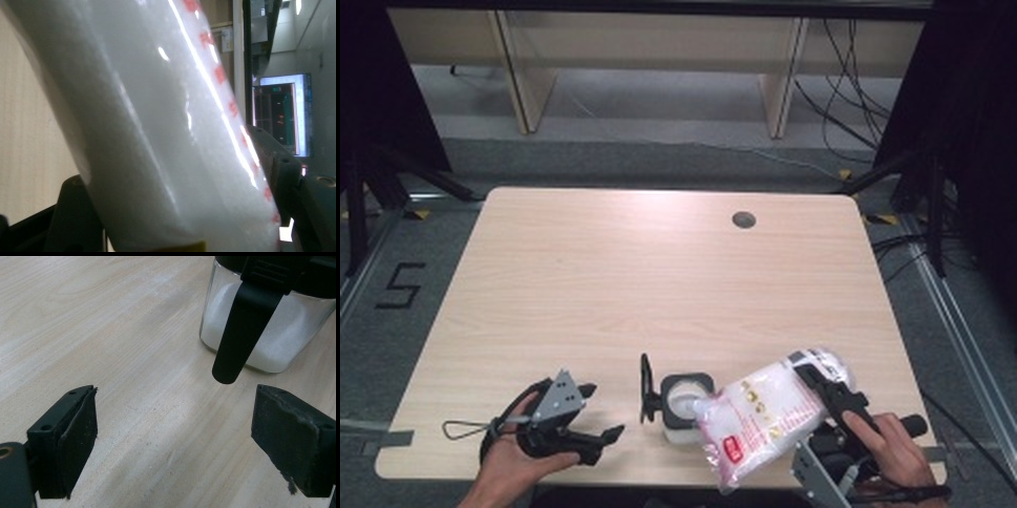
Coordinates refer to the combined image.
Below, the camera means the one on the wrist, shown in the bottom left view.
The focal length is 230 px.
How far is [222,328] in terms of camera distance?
157mm

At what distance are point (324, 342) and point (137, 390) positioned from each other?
6.30 inches

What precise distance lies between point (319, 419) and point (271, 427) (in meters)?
0.019

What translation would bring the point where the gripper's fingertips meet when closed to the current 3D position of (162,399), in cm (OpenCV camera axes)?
(-0.8, 0.4, 4.0)

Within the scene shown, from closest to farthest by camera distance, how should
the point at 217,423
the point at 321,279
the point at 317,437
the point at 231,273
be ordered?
1. the point at 317,437
2. the point at 321,279
3. the point at 231,273
4. the point at 217,423

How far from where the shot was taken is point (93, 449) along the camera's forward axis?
13.3 centimetres

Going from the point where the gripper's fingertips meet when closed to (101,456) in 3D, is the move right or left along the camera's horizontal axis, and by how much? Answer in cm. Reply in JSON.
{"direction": "left", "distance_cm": 4.3}

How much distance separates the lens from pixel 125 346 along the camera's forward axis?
179 mm

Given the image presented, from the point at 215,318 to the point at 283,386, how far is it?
0.069 metres

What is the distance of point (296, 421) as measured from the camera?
0.248 ft

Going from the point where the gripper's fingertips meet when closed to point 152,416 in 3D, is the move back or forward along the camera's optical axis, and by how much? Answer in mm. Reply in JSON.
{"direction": "forward", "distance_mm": 33}

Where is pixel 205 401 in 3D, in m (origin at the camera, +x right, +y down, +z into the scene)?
(0.025, 0.013, 0.155)

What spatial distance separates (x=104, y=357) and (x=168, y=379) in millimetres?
52

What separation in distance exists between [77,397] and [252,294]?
0.088m

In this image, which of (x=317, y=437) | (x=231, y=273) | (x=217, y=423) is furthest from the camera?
(x=217, y=423)

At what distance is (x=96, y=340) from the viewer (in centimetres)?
18.1

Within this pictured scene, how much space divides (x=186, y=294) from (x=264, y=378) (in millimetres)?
110

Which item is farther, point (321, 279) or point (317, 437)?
point (321, 279)

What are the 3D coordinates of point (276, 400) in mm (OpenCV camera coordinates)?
(40, 7, 86)

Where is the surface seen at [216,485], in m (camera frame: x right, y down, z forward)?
(0.027, 0.057, 0.126)

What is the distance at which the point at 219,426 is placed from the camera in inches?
5.74

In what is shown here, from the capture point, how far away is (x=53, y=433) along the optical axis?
63 mm

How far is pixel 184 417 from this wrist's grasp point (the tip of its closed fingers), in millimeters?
38

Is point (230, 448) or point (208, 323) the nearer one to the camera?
point (230, 448)

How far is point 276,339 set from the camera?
14.3cm

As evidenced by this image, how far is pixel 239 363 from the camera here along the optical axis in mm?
127
